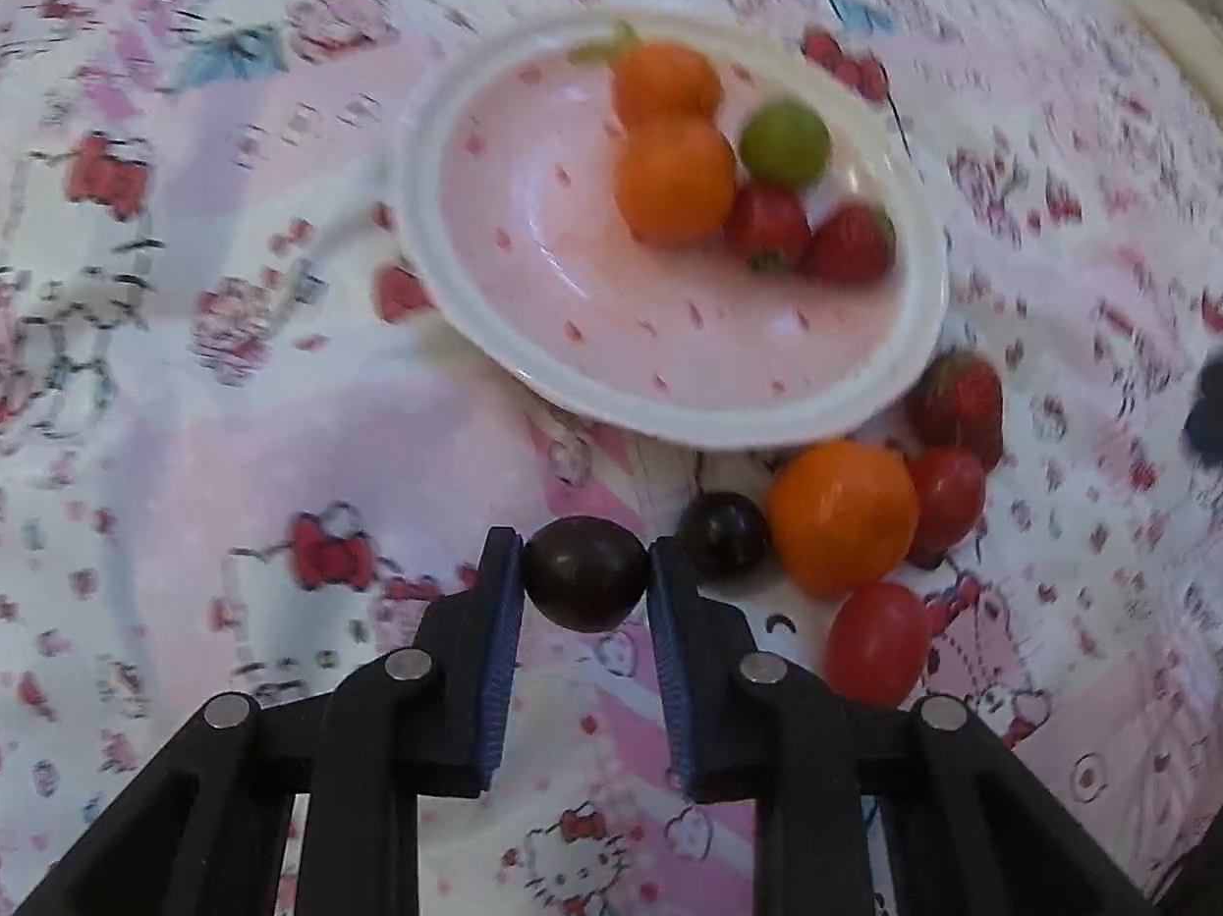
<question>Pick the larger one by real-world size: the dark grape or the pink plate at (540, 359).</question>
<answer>The pink plate.</answer>
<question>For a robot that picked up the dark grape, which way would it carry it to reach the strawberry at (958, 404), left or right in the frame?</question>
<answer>Right.</answer>
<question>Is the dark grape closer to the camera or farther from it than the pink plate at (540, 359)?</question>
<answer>Closer.</answer>
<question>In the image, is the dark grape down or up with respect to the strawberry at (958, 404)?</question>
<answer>Down.</answer>
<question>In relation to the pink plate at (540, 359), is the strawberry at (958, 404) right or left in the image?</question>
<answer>Right.</answer>
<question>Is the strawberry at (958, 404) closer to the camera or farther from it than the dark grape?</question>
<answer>Farther.</answer>
